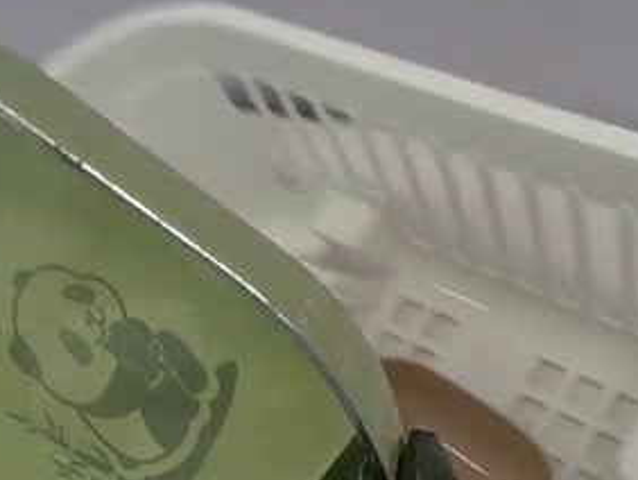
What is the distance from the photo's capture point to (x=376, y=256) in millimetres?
479

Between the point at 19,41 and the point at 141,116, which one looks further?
the point at 19,41

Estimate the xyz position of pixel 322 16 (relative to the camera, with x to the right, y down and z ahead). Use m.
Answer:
(0.003, -0.118, 0.495)

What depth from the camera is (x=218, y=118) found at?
18.60 inches

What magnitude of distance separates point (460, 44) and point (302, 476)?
1.137ft

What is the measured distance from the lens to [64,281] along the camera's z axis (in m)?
0.18

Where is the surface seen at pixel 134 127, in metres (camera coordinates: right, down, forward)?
(-0.090, -0.054, 0.468)

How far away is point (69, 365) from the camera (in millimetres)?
183

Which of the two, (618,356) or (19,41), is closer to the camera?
(618,356)

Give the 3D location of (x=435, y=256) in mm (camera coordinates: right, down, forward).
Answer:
(63, 9, 473)

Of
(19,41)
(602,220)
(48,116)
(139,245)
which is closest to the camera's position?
(48,116)

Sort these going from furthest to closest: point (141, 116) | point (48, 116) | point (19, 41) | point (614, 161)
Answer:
point (19, 41)
point (141, 116)
point (614, 161)
point (48, 116)

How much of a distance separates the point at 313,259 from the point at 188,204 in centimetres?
37.6

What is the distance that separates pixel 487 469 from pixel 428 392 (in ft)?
0.15

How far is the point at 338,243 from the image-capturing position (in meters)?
0.47

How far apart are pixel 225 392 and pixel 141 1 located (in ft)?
1.43

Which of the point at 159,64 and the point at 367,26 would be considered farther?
the point at 367,26

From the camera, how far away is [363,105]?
389 mm

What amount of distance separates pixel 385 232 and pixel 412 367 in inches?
3.68

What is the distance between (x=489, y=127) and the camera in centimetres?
34.3

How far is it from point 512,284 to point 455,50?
12.6cm

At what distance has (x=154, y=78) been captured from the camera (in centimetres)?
44.9

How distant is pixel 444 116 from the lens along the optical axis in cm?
35.7
